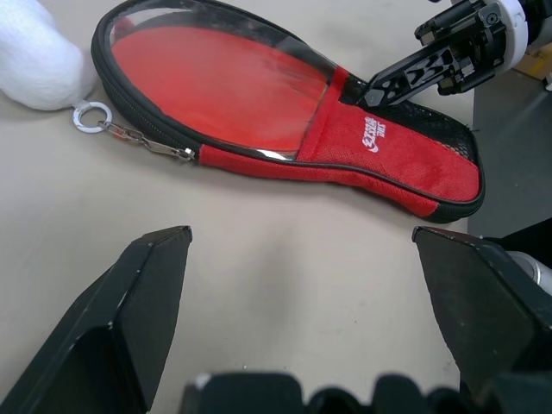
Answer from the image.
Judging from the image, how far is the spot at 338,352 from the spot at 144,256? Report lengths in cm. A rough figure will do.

approximately 10cm

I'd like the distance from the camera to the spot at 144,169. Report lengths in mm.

approximately 166mm

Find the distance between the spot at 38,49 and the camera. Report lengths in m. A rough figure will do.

approximately 0.15m

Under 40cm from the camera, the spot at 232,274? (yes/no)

yes

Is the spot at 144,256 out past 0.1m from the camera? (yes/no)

no

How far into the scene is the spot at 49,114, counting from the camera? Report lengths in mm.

approximately 169mm

